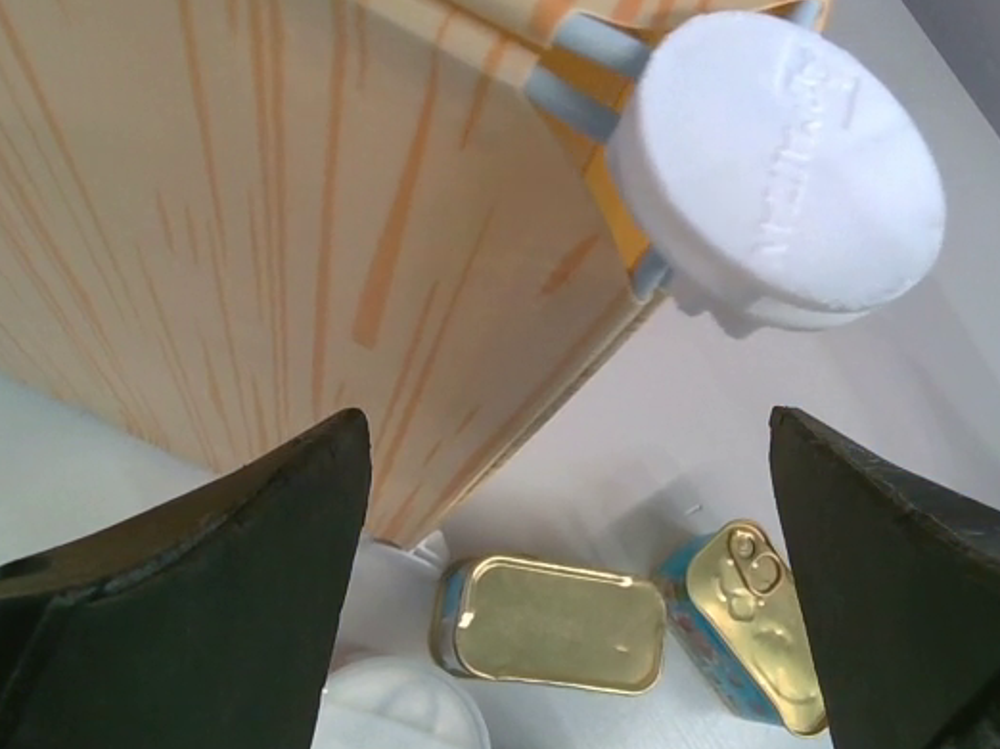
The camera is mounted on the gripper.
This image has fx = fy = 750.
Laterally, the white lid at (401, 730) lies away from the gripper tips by 5.2 cm to the left.
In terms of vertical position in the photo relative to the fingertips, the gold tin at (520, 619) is further down.
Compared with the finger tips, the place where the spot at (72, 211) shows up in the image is higher.
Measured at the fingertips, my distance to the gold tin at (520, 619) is 19.8 cm.
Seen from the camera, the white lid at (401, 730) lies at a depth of 22.5 cm.
